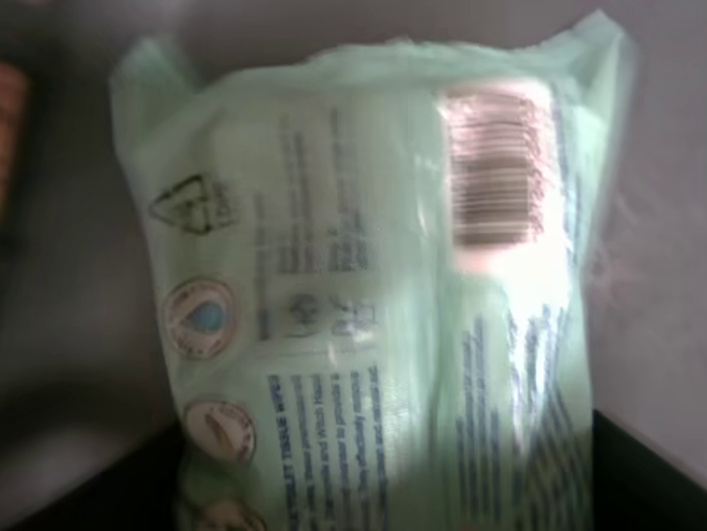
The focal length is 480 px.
* **pixel column 614, row 393 camera depth (cm):** 9.4
* **pixel column 648, row 103 observed depth (cm):** 8.7
* **larger camera distance pixel column 150, row 310 or pixel column 579, row 488:** pixel column 150, row 310
* **measured depth of pixel column 8, row 332 (cm):** 10.0
* **direct distance pixel column 614, row 393–pixel column 648, row 103 (cm):** 5.8
